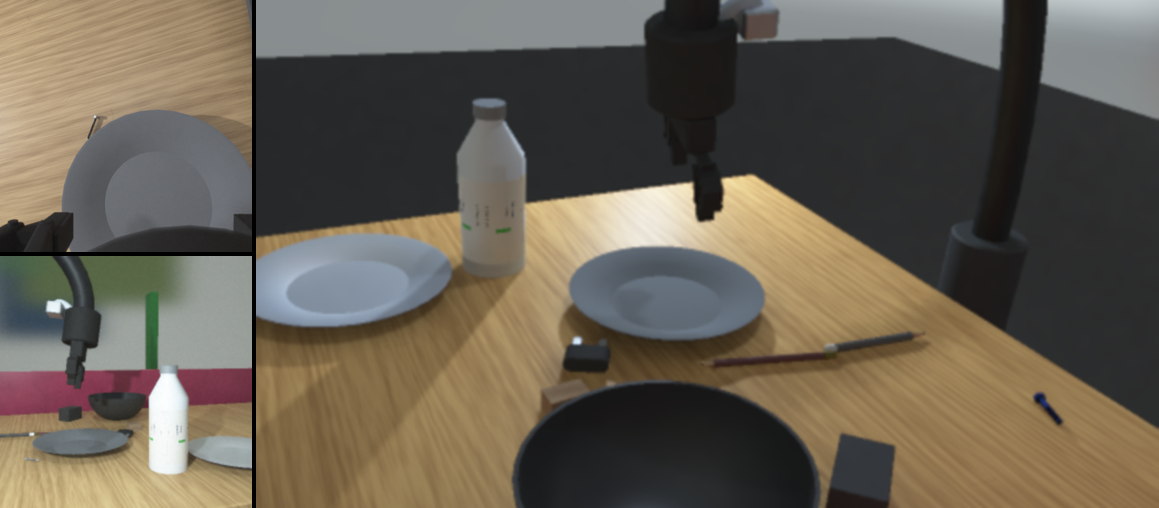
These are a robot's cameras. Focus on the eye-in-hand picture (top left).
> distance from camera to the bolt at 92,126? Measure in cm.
I'd estimate 27.7 cm.
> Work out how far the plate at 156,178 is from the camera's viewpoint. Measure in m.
About 0.258 m from the camera.
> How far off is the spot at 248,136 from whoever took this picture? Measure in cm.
It's about 24.8 cm away.
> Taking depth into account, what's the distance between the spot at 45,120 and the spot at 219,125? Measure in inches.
About 7.5 in apart.
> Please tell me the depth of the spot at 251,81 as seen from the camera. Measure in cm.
25.2 cm from the camera.
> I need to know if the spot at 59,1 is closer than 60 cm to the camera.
yes
